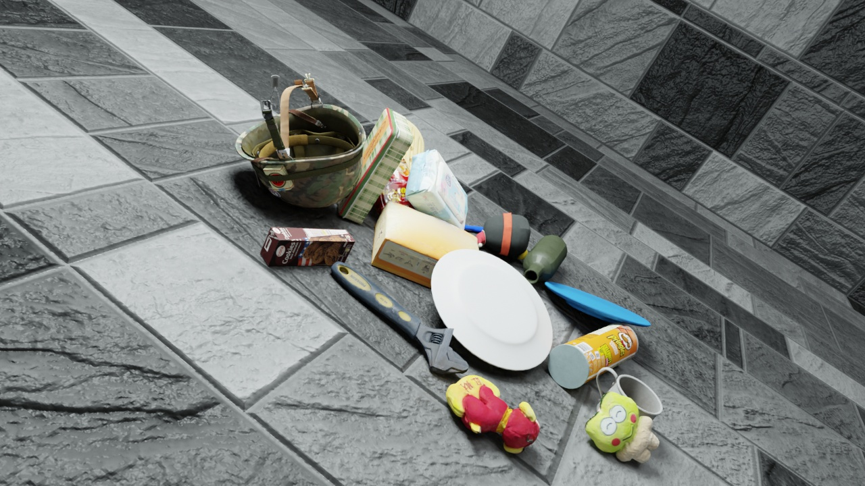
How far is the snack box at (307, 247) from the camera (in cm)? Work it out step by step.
Edges: (261, 247), (352, 246)
Real size across the view: about 14.5 cm
Size in pixels = sqrt((352 - 261)^2 + (247 - 246)^2) = 91 px
Focal length: about 620 px
Distance from the camera = focal length * real size / size in pixels = 620 * 14.5 / 91 = 98.8 cm
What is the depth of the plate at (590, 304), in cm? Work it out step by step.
Edges: (545, 285), (650, 325)
Real size across the view: about 23.3 cm
Size in pixels = sqrt((650 - 545)^2 + (325 - 285)^2) = 112 px
Distance from the camera = focal length * real size / size in pixels = 620 * 23.3 / 112 = 129.0 cm
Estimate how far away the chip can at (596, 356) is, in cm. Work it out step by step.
Edges: (549, 373), (637, 337)
Real size across the view: about 17.1 cm
Size in pixels = sqrt((637 - 549)^2 + (373 - 337)^2) = 95 px
Distance from the camera = focal length * real size / size in pixels = 620 * 17.1 / 95 = 111.6 cm
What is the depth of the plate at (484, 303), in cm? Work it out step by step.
Edges: (440, 258), (543, 361)
Real size across the view: about 24.7 cm
Size in pixels = sqrt((543 - 440)^2 + (361 - 258)^2) = 146 px
Distance from the camera = focal length * real size / size in pixels = 620 * 24.7 / 146 = 104.9 cm
